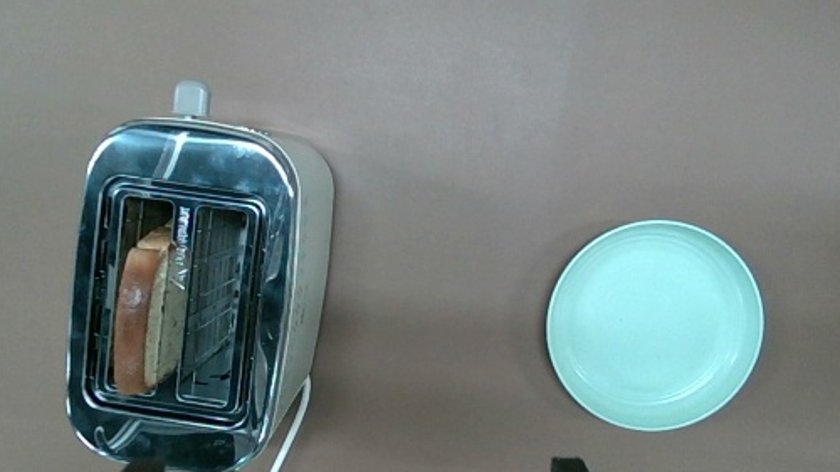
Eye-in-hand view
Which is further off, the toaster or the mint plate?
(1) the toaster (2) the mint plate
(2) the mint plate

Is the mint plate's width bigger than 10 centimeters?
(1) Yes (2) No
(1) Yes

